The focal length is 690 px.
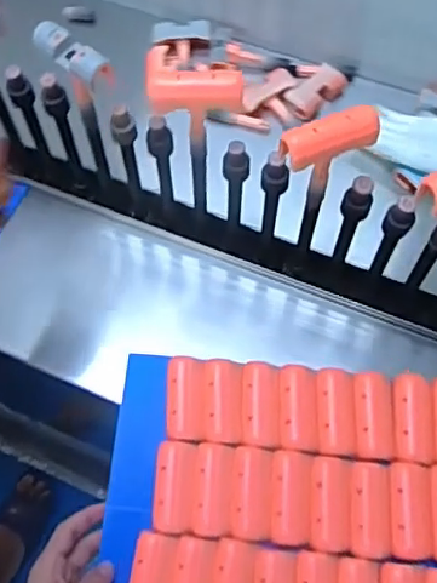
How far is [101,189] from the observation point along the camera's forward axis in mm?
803

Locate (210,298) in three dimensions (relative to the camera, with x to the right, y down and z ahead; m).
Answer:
(-0.012, 0.008, 0.922)

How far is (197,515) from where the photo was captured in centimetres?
61.8

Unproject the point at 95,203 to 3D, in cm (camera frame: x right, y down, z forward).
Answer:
(-15.1, -10.8, 82.3)

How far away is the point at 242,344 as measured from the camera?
0.954 meters

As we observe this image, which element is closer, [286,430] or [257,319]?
[286,430]

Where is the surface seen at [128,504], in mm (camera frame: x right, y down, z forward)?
(-83, 195, 647)

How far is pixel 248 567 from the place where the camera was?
0.608 metres

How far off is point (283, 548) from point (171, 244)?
386mm

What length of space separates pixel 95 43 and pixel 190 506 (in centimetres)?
67.7

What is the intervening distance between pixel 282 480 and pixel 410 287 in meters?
0.233

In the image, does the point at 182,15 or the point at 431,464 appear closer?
the point at 431,464

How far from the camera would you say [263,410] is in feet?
2.111

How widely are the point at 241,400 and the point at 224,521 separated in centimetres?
10.5

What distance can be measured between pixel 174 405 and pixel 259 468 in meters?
0.096

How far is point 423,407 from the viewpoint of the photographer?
2.092 feet

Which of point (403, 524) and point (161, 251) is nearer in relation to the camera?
point (403, 524)

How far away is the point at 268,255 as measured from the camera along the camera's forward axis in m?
0.747

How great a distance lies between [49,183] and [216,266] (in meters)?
0.227

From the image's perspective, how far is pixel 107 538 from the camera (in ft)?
2.113

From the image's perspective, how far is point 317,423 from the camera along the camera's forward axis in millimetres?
638
